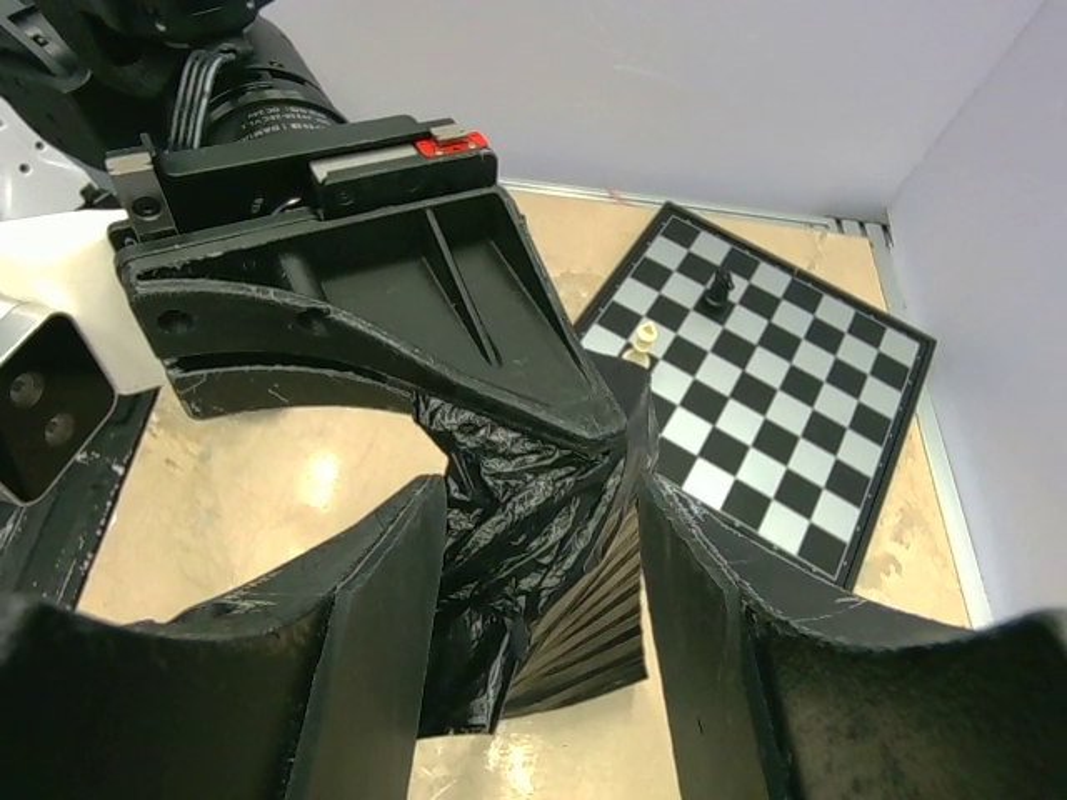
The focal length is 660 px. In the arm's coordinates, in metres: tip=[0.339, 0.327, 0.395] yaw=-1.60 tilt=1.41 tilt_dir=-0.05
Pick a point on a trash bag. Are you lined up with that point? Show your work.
Trash bag: pixel (539, 600)
Spot straight below the gripper: (528, 528)
Offset right in the picture ≈ 0.004 m
Offset up in the picture ≈ -0.016 m
Picture right, in the arm's axes = (cos(yaw), sin(yaw)) = (cos(-1.60), sin(-1.60)) = (-0.029, -1.000)
Picture up, in the arm's axes = (-sin(yaw), cos(yaw)) = (1.000, -0.029)
Move = offset right × picture right + offset up × picture up = 0.004 × (-0.029, -1.000) + (-0.016) × (1.000, -0.029) = (-0.016, -0.004) m
Goal = tip + move = (0.339, 0.327) + (-0.016, -0.004) = (0.323, 0.323) m
Length of the move = √((-0.016)² + (-0.004)²) = 0.016 m
Lined up (within 0.02 m)? 0.016 < 0.02, so yes
